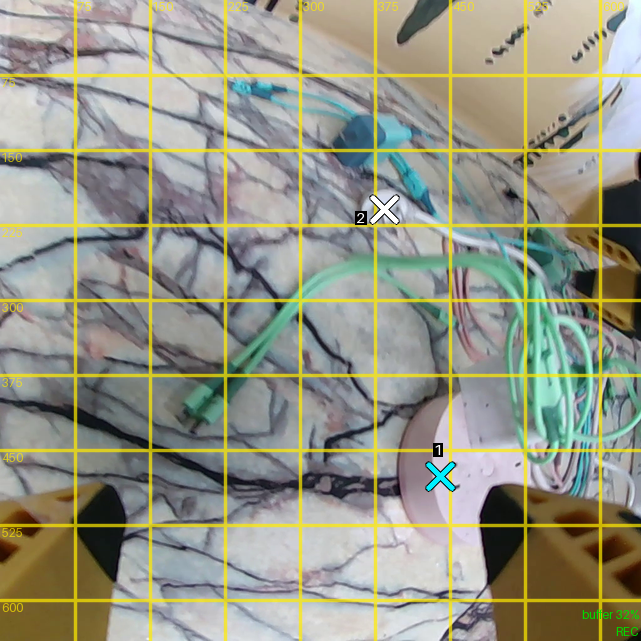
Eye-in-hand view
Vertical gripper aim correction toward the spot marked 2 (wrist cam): up
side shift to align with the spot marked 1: 8 cm to the right
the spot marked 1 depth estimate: 20 cm
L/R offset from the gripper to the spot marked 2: 7 cm to the right
